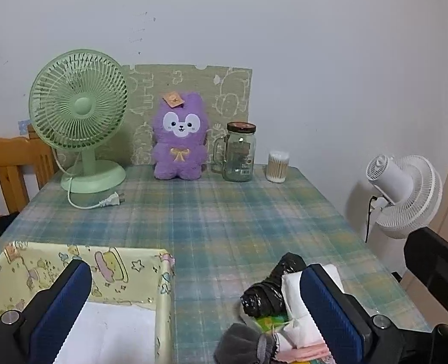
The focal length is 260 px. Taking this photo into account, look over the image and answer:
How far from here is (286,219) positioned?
0.518 meters

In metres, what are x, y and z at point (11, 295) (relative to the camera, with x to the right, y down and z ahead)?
(-0.233, 0.127, 0.201)

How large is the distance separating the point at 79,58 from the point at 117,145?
31.5 cm

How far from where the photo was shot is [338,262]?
1.334 ft

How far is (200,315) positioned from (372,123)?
83.4 cm

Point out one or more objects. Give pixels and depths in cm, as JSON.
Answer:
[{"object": "yellow cartoon-print box", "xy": [88, 322], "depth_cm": 24.8}]

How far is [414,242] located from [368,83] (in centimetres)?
84.9

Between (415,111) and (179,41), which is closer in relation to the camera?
(179,41)

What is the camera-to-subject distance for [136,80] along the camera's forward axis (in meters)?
0.628

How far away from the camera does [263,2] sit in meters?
0.594

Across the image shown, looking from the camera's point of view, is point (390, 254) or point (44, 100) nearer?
point (44, 100)

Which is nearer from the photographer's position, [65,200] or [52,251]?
[52,251]

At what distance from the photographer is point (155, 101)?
2.170ft

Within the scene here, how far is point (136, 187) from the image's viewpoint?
1.957 ft

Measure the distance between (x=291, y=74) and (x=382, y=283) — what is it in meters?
0.580

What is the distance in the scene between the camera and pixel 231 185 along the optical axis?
0.642 meters

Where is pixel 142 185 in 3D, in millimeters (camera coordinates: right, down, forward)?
(-192, 9, 604)

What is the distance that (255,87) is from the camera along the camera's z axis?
69.3 cm
